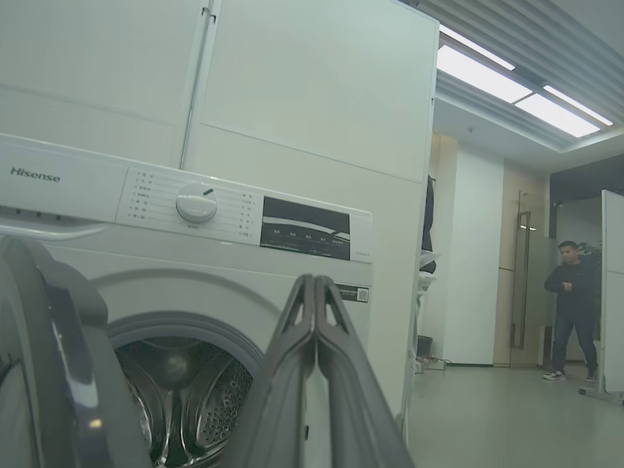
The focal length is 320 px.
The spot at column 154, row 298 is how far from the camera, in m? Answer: 0.411 m
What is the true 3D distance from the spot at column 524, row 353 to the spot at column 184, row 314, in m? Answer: 4.406 m
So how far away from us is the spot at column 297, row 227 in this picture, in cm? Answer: 47.8 cm
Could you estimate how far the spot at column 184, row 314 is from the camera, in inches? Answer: 16.9 in
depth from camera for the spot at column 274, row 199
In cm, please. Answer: 46.8 cm
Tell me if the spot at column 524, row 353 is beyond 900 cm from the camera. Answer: No
